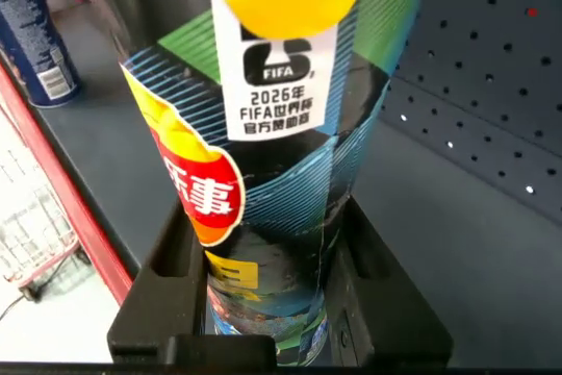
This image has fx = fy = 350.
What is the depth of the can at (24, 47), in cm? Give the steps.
True span: about 5.9 cm
Endpoints: (6, 59), (55, 29)
Span in pixels = sqrt((55 - 6)^2 + (59 - 29)^2) = 57 px
Depth = focal length * true span / span in pixels = 350 * 5.9 / 57 = 36.2 cm
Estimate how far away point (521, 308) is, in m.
0.249
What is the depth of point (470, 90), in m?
0.289
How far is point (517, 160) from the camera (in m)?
0.286
